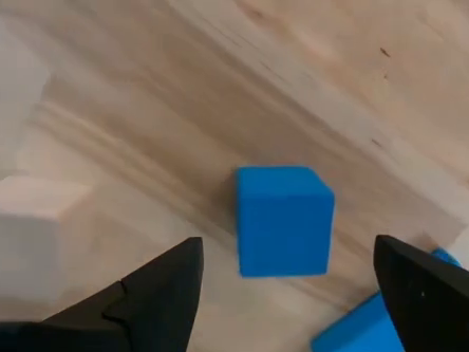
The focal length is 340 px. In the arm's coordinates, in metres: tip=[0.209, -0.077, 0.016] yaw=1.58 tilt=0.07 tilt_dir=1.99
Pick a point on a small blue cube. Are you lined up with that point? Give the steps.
Small blue cube: pixel (283, 220)
Spot straight below the gripper: (291, 246)
Gap right in the image ≈ -0.002 m
Gap up in the image ≈ 0.009 m
Image right, in the arm's axes = (cos(yaw), sin(yaw)) = (cos(1.58), sin(1.58)) = (-0.009, 1.000)
Image up, in the arm's axes = (-sin(yaw), cos(yaw)) = (-1.000, -0.009)
Move = gap right * image right + gap up * image up = -0.002 * (-0.009, 1.000) + 0.009 * (-1.000, -0.009) = (-0.009, -0.002) m
Target = tip + move = (0.209, -0.077) + (-0.009, -0.002) = (0.200, -0.079) m
Distance to move = sqrt((-0.009)^2 + (-0.002)^2) = 0.009 m
Lined up (within 0.02 m)? 0.009 < 0.02, so yes
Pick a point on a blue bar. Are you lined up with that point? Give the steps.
Blue bar: pixel (374, 328)
Spot straight below the gripper: (291, 246)
Gap right in the image ≈ 0.042 m
Gap up in the image ≈ -0.052 m
Image right, in the arm's axes = (cos(yaw), sin(yaw)) = (cos(1.58), sin(1.58)) = (-0.009, 1.000)
Image up, in the arm's axes = (-sin(yaw), cos(yaw)) = (-1.000, -0.009)
Move = gap right * image right + gap up * image up = 0.042 * (-0.009, 1.000) + (-0.052) * (-1.000, -0.009) = (0.052, 0.042) m
Target = tip + move = (0.209, -0.077) + (0.052, 0.042) = (0.261, -0.035) m
Distance to move = sqrt(0.052^2 + 0.042^2) = 0.067 m
Lined up (within 0.02 m)? 0.067 >= 0.02, so no
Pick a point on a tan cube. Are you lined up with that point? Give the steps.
Tan cube: pixel (16, 238)
Spot straight below the gripper: (291, 246)
Gap right in the image ≈ -0.082 m
Gap up in the image ≈ 0.008 m
Image right, in the arm's axes = (cos(yaw), sin(yaw)) = (cos(1.58), sin(1.58)) = (-0.009, 1.000)
Image up, in the arm's axes = (-sin(yaw), cos(yaw)) = (-1.000, -0.009)
Move = gap right * image right + gap up * image up = -0.082 * (-0.009, 1.000) + 0.008 * (-1.000, -0.009) = (-0.007, -0.082) m
Target = tip + move = (0.209, -0.077) + (-0.007, -0.082) = (0.202, -0.159) m
Distance to move = sqrt((-0.007)^2 + (-0.082)^2) = 0.082 m
Lined up (within 0.02 m)? 0.082 >= 0.02, so no
